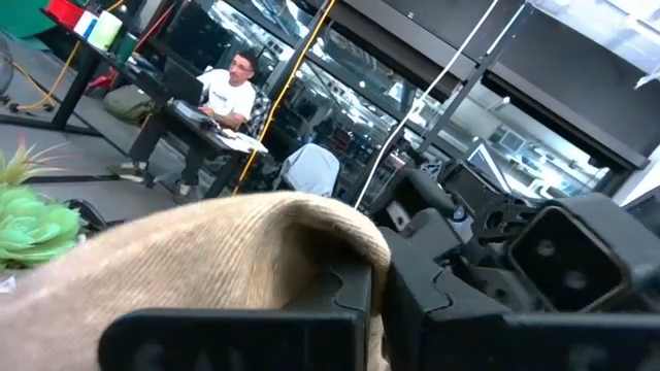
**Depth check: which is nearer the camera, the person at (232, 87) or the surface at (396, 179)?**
The surface at (396, 179).

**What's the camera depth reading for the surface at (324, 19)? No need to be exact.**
3.4 m.

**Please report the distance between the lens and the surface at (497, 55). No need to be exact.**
3.0 m.

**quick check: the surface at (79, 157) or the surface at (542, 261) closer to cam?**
The surface at (542, 261).

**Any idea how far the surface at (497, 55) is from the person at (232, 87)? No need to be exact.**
2.4 m.

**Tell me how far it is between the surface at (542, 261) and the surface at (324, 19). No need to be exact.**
3.7 m.

